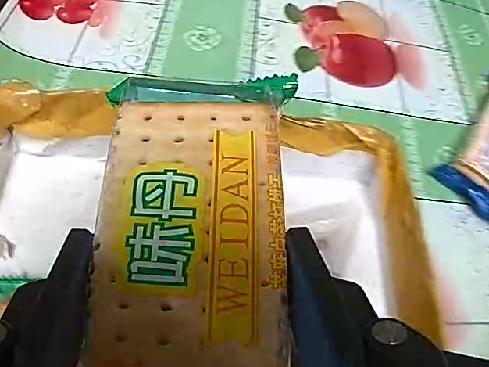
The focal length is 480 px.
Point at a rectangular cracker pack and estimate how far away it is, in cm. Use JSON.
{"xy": [187, 334], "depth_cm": 10.2}
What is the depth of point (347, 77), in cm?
27.9
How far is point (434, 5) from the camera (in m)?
0.34
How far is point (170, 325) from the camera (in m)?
0.10
